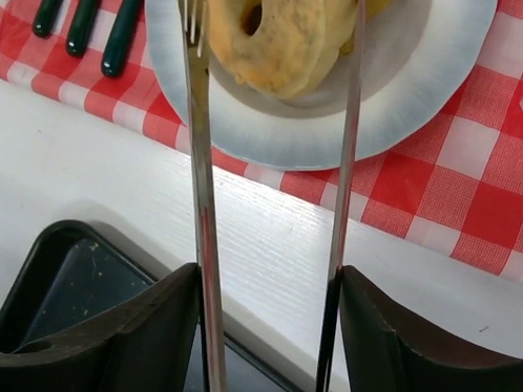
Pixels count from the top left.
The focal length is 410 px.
Question: Determine whether the bread at (x=285, y=25) is within 0.068 m of the end-effector fingertips. (yes/no)
Answer: No.

